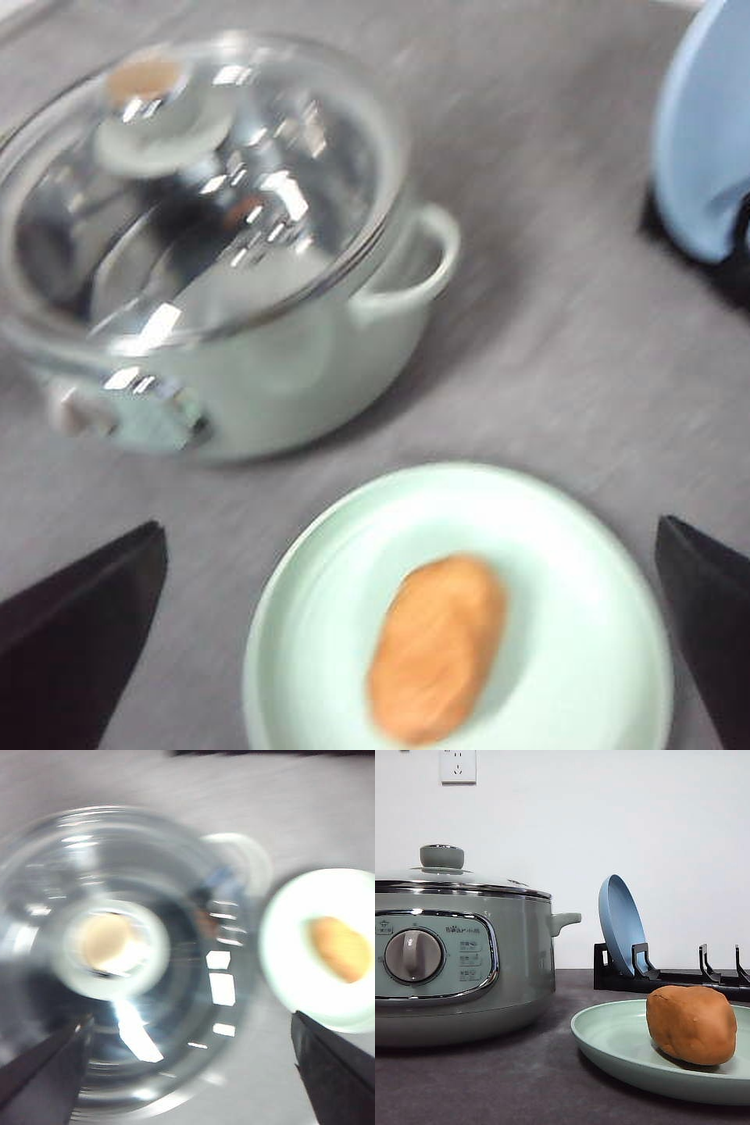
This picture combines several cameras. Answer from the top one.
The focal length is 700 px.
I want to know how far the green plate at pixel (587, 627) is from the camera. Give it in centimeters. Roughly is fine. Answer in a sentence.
It's 36 centimetres away.
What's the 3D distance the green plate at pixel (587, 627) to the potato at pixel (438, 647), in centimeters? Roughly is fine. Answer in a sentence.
I'd say 9 centimetres.
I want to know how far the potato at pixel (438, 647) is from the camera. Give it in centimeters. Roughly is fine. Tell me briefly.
About 32 centimetres.
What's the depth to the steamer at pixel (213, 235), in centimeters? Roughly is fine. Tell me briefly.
Roughly 51 centimetres from the viewpoint.
